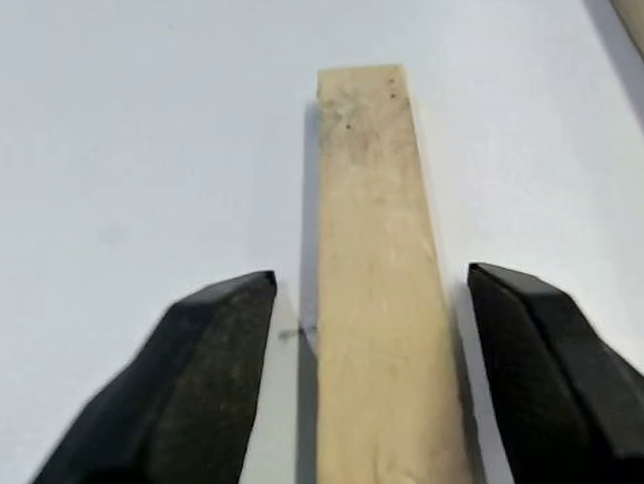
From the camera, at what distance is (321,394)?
7.7 cm

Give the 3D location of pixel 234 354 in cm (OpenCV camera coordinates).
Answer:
(-1.6, 2.1, 7.7)

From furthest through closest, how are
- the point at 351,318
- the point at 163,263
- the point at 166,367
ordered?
the point at 163,263 > the point at 351,318 > the point at 166,367

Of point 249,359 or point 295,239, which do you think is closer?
point 249,359

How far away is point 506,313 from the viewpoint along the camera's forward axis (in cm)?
7.6

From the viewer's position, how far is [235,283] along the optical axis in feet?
0.285

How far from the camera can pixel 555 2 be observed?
160mm

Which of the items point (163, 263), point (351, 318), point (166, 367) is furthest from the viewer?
point (163, 263)

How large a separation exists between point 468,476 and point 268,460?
0.043 m

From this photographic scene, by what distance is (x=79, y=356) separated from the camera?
10.3cm

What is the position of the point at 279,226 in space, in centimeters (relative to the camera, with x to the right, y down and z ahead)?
(-1.2, -0.4, 11.9)

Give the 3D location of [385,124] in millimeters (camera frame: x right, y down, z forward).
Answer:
(17, -32, 112)

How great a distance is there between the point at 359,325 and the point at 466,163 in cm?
6.8

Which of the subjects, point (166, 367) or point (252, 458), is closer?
point (166, 367)

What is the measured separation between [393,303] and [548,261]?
0.049m

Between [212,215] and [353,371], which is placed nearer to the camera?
[353,371]

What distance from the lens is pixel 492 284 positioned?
83 millimetres

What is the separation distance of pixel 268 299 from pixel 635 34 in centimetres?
15.9

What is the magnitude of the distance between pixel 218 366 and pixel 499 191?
93 millimetres

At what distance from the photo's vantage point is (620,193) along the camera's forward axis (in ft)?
0.373

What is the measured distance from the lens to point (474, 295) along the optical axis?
0.091 meters

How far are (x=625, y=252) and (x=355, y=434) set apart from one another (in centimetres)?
8.6

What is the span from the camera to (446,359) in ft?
0.254
